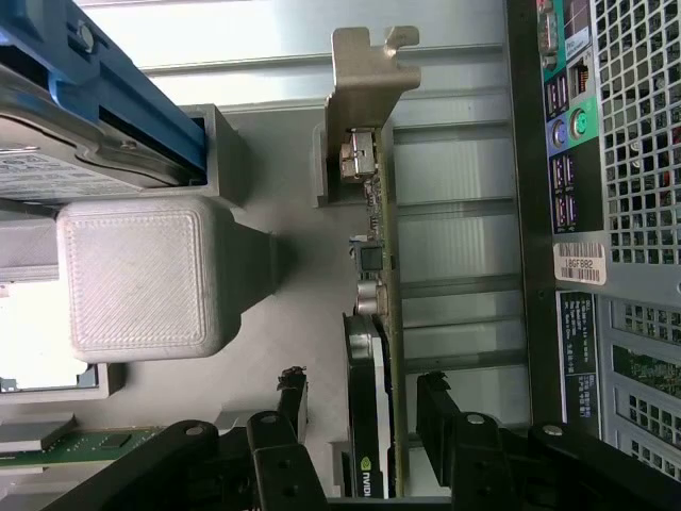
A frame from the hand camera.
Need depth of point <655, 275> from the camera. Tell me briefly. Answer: Relative to the camera, point <655, 275> sits at a depth of 139 millimetres.
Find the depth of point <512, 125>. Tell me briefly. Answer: Along the camera's viewing axis, point <512, 125> is 200 millimetres out.
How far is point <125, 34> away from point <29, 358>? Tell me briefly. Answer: The Euclidean distance from point <125, 34> to point <29, 358> measures 167 millimetres.
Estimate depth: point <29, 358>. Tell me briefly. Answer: From where the picture was taken, point <29, 358> is about 194 millimetres away.
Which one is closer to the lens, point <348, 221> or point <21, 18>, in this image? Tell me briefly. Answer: Out of point <348, 221> and point <21, 18>, closest to the camera is point <21, 18>.
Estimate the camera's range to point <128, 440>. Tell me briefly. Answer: The camera sees point <128, 440> at a depth of 198 millimetres.
